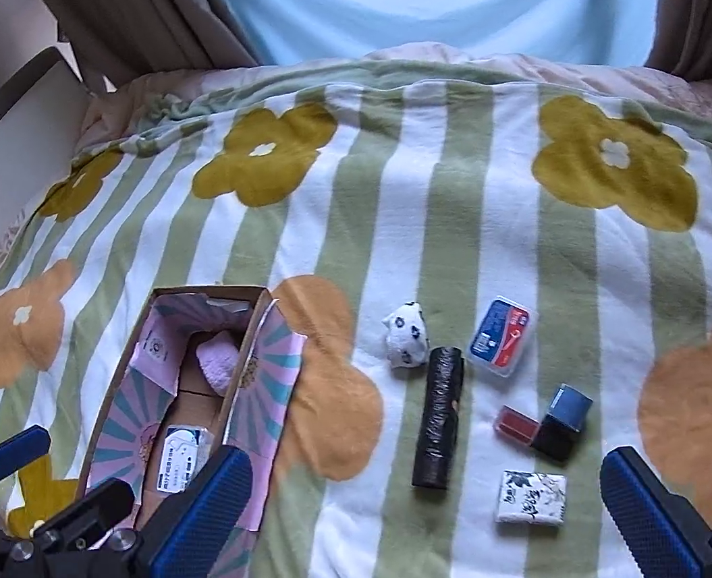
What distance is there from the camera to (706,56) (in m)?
0.509

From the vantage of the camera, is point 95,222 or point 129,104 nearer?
point 95,222

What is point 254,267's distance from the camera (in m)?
0.560

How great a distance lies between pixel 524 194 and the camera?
47.4cm

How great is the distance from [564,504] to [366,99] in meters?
0.661

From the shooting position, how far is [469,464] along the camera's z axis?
36.6cm

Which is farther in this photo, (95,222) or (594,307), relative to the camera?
(95,222)

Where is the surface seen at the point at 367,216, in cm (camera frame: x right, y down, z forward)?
(1.4, -9.6, 54.7)

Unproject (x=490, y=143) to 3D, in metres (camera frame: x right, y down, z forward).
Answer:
(0.191, -0.222, 0.566)

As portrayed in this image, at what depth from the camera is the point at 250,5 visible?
91.6cm

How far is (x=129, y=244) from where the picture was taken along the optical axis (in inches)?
25.53

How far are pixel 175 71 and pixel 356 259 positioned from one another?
880 millimetres

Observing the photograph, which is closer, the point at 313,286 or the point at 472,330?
the point at 472,330

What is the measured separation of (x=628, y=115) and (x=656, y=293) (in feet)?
1.087

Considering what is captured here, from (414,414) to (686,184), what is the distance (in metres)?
0.476

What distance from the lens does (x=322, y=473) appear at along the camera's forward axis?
39.9 centimetres

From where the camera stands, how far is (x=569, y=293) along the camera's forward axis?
1.382 feet
